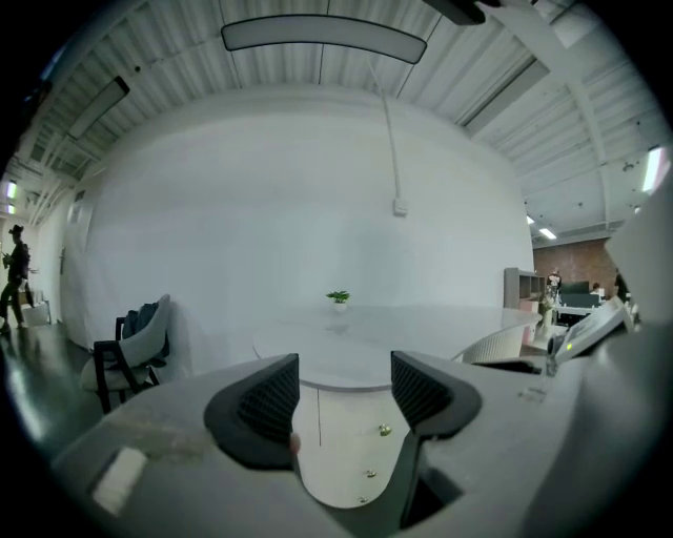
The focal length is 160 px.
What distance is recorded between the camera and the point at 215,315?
686 mm

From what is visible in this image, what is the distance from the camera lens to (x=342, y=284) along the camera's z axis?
79.6cm

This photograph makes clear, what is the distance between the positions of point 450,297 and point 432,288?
16.8 centimetres

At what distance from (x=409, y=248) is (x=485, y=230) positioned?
0.800 metres

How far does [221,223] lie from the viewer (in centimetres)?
71.1

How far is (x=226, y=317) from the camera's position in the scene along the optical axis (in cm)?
69.6

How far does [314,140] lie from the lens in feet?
2.648

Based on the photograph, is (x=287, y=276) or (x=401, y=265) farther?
(x=401, y=265)

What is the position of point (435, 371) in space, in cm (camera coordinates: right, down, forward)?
(5.3, 5.5, 7.3)

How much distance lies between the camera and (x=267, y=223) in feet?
2.463

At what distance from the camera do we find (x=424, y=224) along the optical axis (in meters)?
0.891

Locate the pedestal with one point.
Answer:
(352, 447)

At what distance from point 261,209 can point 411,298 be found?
95.8 cm

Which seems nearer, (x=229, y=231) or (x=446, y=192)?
(x=229, y=231)

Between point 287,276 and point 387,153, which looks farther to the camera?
point 387,153

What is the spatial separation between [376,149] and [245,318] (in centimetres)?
127.2

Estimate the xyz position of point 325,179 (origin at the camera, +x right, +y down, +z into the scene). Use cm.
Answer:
(-8.8, -52.9, 80.6)

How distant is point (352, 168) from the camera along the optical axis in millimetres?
834
